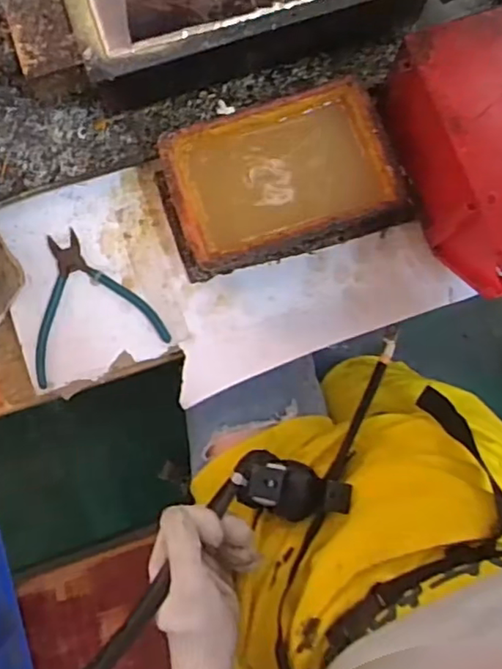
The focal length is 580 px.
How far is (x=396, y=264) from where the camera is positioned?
0.575 m

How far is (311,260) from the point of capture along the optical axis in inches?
22.72

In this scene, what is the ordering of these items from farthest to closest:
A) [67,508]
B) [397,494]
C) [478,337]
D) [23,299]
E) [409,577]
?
[478,337], [67,508], [23,299], [397,494], [409,577]

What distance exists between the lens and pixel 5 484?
143.3 cm

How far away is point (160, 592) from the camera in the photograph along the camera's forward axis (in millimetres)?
488

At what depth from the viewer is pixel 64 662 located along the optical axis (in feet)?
2.192

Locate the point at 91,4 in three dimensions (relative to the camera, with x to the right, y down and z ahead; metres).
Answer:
(-0.147, -0.304, 0.511)

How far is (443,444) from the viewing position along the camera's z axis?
1.802 ft

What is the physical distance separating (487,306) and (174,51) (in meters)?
1.276

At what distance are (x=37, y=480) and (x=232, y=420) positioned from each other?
989 millimetres

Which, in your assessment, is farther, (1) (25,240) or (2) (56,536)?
(2) (56,536)

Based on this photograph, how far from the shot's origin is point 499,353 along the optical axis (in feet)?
5.207

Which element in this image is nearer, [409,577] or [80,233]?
[409,577]

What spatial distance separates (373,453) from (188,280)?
9.55 inches

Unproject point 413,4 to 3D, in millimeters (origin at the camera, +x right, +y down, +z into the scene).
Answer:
(163, -329, 549)

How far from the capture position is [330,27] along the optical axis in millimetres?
550

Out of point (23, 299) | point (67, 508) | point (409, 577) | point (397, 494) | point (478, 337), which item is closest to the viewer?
point (409, 577)

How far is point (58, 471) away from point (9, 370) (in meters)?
0.902

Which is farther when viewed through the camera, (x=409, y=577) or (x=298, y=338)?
(x=298, y=338)

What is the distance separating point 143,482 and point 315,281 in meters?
0.947

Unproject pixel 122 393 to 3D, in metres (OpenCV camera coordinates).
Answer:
(-0.299, 0.134, 1.385)

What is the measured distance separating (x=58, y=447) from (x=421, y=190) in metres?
1.137

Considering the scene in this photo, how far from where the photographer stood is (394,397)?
0.623 meters
